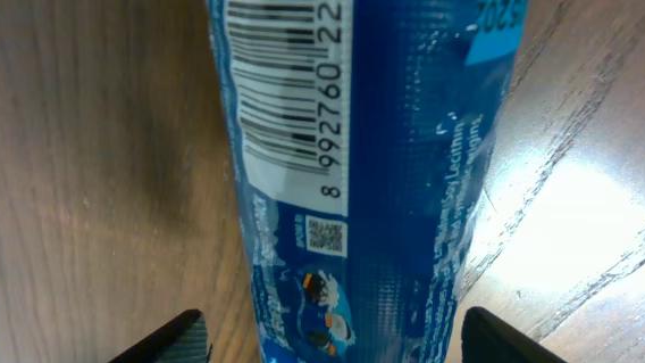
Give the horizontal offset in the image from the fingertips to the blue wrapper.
Right by 4 mm.

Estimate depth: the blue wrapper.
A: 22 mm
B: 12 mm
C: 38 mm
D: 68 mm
C

